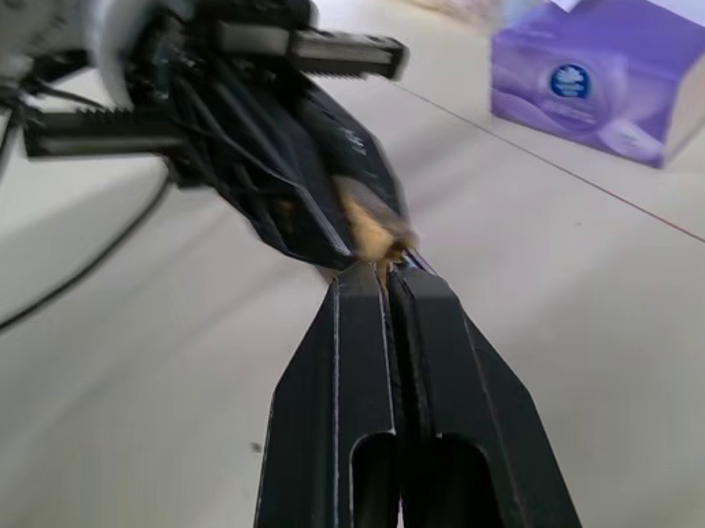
how far away is the spot at (623, 33) from the spot at (524, 49)
Report lengths in inches. Format: JSON
=> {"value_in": 2.1}
Distance from the spot at (230, 301) to the spot at (326, 212)? Report lengths in inches. Format: JSON
=> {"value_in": 8.0}
If I'm looking through this camera, how far away is the spot at (550, 69)? Report lengths in inches. Format: JSON
=> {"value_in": 12.6}
how much farther is the spot at (230, 301) compared to the spot at (326, 212)
Report lengths in inches. Format: JSON
=> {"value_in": 7.5}
